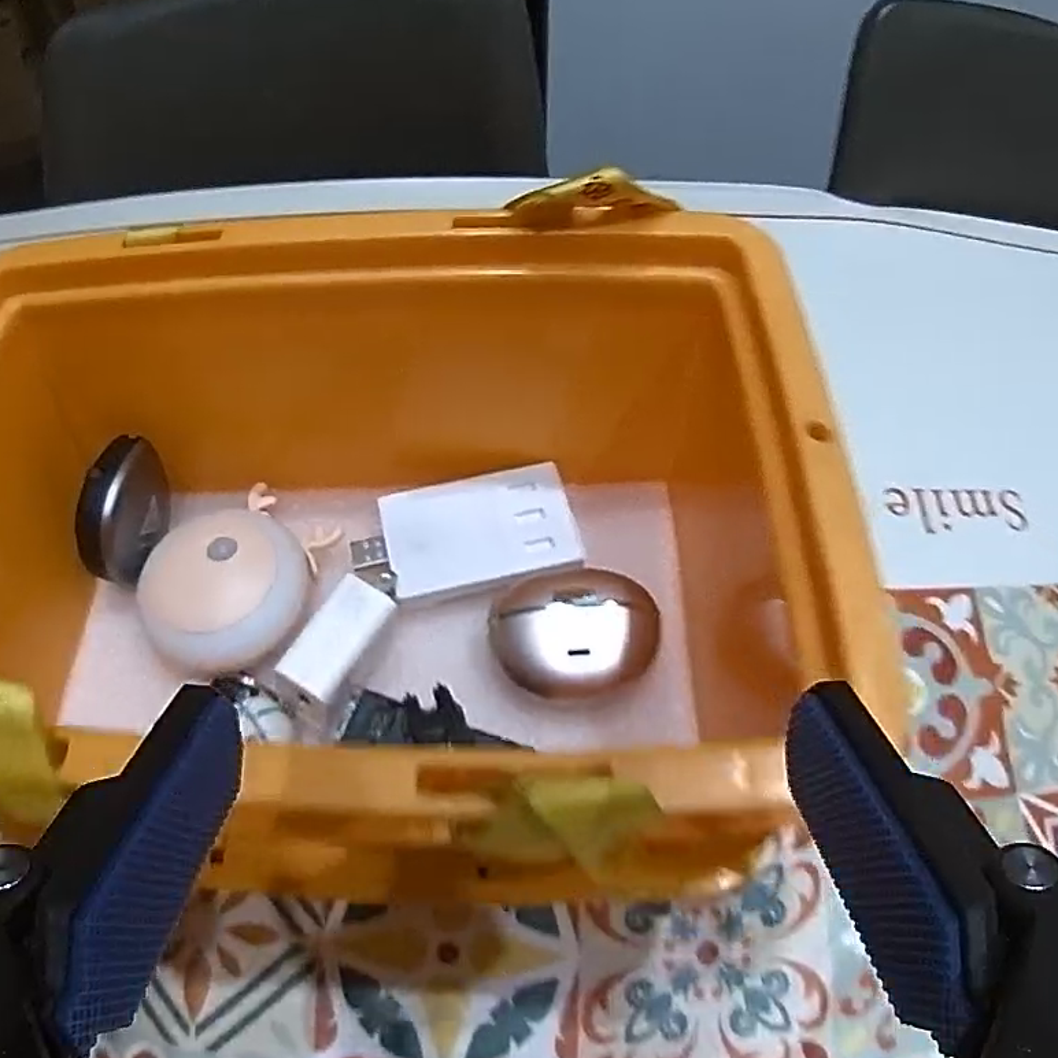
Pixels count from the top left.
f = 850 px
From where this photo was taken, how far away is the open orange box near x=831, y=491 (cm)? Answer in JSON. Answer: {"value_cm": 20.5}
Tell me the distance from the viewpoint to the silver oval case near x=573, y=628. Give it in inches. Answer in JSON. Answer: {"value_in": 11.7}
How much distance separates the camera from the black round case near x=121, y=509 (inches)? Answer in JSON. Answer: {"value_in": 12.1}
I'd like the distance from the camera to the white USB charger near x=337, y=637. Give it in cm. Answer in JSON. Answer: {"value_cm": 28.7}
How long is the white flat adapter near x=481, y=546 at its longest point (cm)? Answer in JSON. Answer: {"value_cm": 7.5}
